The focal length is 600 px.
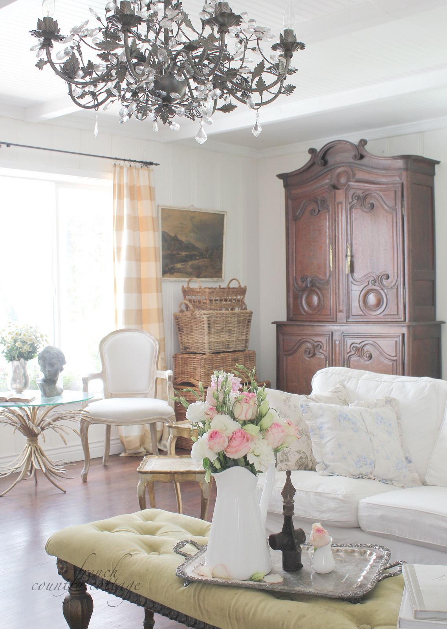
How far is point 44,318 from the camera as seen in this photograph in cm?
486

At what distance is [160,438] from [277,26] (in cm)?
334

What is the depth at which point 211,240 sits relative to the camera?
5672mm

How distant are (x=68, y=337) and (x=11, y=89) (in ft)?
6.40

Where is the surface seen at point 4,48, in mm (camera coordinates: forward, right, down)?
(3500, -1282, -1558)

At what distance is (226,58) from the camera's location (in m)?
1.94

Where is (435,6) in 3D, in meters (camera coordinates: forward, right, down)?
(2.64, 0.94, -1.36)

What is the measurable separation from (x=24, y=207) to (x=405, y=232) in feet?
9.87

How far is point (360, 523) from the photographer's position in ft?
7.95

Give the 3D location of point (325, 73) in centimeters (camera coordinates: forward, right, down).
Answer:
(397, 67, -160)

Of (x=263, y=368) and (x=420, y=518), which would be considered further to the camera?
(x=263, y=368)

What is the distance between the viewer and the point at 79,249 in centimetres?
509

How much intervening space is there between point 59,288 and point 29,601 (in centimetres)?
289

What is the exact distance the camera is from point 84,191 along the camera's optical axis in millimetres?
5113

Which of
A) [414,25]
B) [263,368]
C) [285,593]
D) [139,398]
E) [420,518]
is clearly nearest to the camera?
[285,593]

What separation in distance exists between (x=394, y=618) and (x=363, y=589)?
0.37 ft

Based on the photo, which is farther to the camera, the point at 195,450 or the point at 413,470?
the point at 413,470

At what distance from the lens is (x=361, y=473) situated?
265 centimetres

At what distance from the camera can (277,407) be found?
9.30 feet

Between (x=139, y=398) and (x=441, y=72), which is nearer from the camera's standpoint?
(x=441, y=72)

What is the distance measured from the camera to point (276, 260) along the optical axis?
6023mm

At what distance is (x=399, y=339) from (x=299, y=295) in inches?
40.3

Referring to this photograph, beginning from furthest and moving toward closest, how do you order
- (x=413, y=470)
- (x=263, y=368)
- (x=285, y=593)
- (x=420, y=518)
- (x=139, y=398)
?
1. (x=263, y=368)
2. (x=139, y=398)
3. (x=413, y=470)
4. (x=420, y=518)
5. (x=285, y=593)
